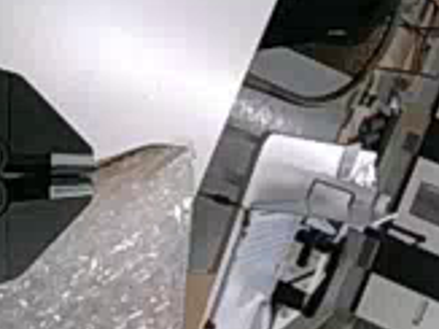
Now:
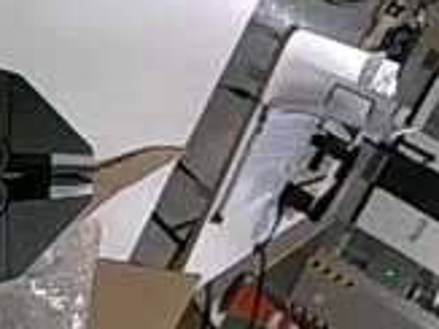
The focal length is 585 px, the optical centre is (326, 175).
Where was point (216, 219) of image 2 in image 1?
[209, 327]
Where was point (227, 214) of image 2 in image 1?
[219, 320]
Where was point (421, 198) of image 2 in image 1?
[418, 280]
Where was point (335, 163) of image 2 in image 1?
[323, 256]
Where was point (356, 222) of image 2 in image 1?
[356, 311]
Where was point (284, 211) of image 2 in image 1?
[277, 310]
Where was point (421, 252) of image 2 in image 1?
out of view
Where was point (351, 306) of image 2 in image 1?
out of view
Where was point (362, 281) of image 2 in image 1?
out of view
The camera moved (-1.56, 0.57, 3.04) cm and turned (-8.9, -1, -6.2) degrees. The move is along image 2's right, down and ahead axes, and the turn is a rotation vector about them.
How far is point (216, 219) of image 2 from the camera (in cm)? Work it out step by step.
In image 1: (209, 327)
Lens distortion: small
With the camera's turn undone = (209, 327) rotated by (8.9, 1, 6.2) degrees = (212, 220)
Parallax in x = 212 - 216 = -4 px, too small to triangulate
Depth ~ 111.4 cm
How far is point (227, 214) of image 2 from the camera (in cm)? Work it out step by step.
In image 1: (219, 320)
Lens distortion: small
With the camera's turn undone = (219, 320) rotated by (8.9, 1, 6.2) degrees = (222, 215)
Parallax in x = 222 - 227 = -5 px, too small to triangulate
Depth ~ 116.4 cm
